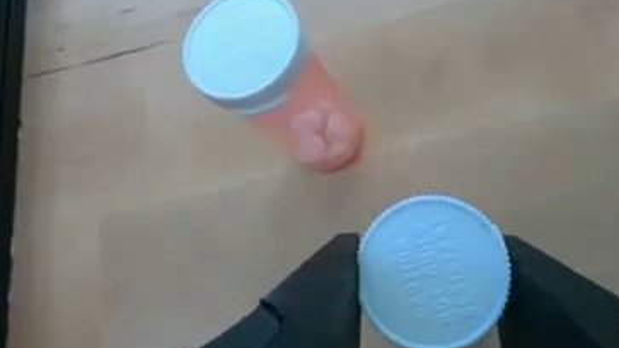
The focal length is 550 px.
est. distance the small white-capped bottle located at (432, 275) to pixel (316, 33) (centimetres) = 11
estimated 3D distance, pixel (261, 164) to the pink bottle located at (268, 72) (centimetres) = 7
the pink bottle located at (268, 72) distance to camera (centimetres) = 11
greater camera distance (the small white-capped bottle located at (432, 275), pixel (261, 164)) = pixel (261, 164)
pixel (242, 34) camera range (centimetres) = 12
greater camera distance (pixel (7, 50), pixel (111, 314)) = pixel (7, 50)
